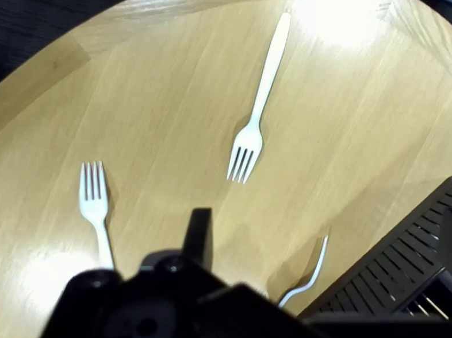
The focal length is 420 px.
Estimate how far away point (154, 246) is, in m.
0.41
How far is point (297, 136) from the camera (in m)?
0.40
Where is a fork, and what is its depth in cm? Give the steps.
Position in the image: (248, 139)
Opposite edges: (236, 180), (290, 16)
Size in the image = √((290 - 236)² + (180 - 16)²) = 173 px
Real size ≈ 15.8 cm
Depth = focal length × real size / size in the image = 420 × 15.8 / 173 = 38.4 cm
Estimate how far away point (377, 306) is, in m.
0.36
